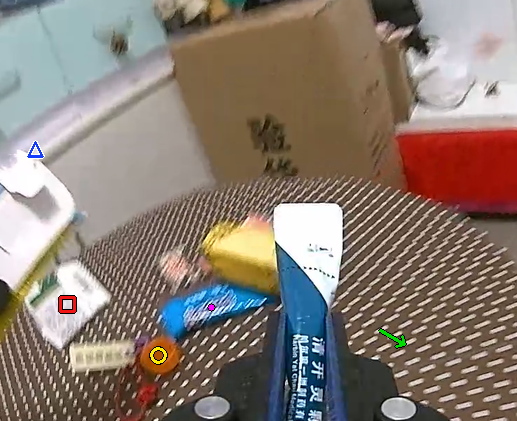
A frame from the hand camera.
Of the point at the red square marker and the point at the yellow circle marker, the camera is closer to the point at the yellow circle marker.
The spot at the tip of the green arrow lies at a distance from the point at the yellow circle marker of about 184 millimeters.
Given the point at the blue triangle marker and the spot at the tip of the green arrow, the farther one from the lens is the point at the blue triangle marker.
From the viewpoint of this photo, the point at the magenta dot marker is 340 millimeters away.
